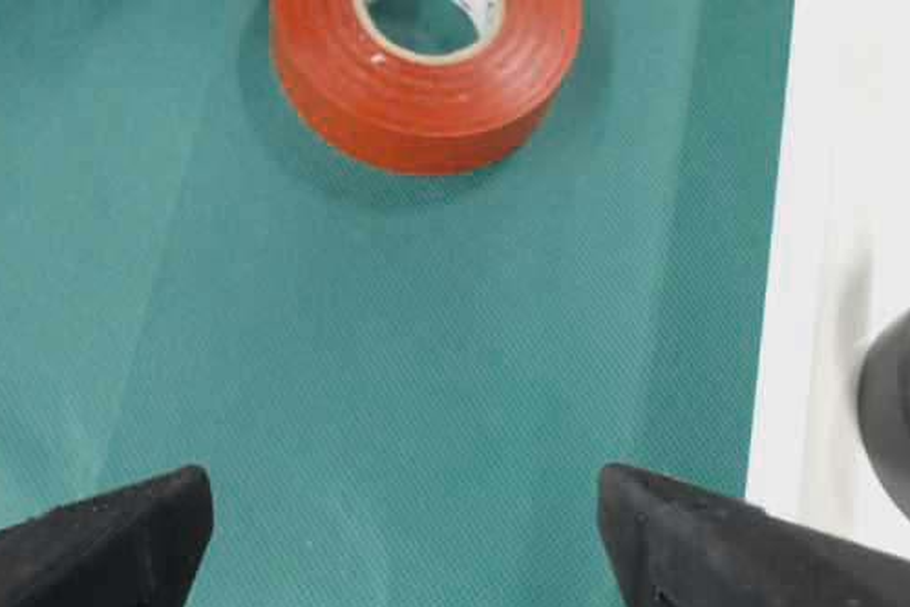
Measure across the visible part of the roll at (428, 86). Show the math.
Real size ≈ 6.5 cm
Endpoints: (284, 86), (558, 86)
Apparent size = 558 - 284 = 274 px
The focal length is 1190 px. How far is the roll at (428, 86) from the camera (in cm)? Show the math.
Depth = focal length · real size / apparent size = 1190 · 6.5 / 274 = 28.2 cm
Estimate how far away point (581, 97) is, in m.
0.300
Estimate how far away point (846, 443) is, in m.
0.281
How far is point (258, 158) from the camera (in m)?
0.285
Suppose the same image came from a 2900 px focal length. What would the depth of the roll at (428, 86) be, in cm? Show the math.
Depth = focal length · real size / apparent size = 2900 · 6.5 / 274 = 68.8 cm
